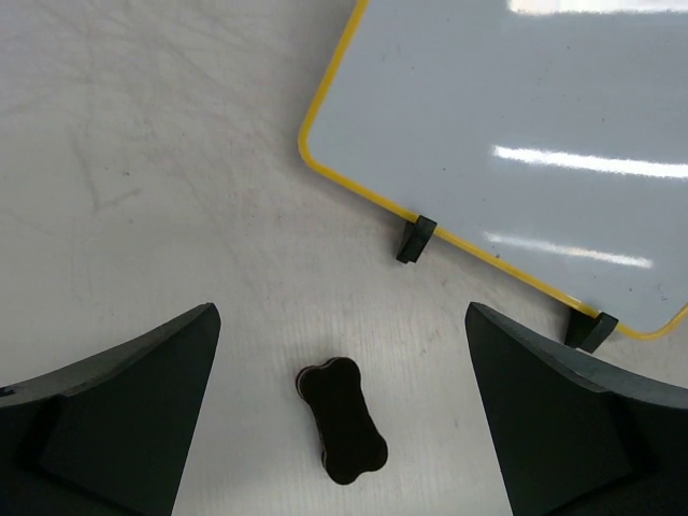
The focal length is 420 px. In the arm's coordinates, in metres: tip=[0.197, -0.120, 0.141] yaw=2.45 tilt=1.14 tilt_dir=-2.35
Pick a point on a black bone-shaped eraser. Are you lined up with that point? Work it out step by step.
Black bone-shaped eraser: at (355, 448)
Where the gripper would land if lowered straight down: (307, 340)
Offset right in the image ≈ 0.029 m
Offset up in the image ≈ -0.066 m
Image right, in the arm's axes = (cos(yaw), sin(yaw)) = (cos(2.45), sin(2.45)) = (-0.770, 0.638)
Image up, in the arm's axes = (-sin(yaw), cos(yaw)) = (-0.638, -0.770)
Move = offset right · image right + offset up · image up = 0.029 · (-0.770, 0.638) + (-0.066) · (-0.638, -0.770) = (0.020, 0.069) m
Target = tip + move = (0.197, -0.120) + (0.020, 0.069) = (0.217, -0.051) m
Length of the move = √(0.020² + 0.069²) = 0.072 m
Lined up (within 0.02 m)? 0.072 ≥ 0.02, so no
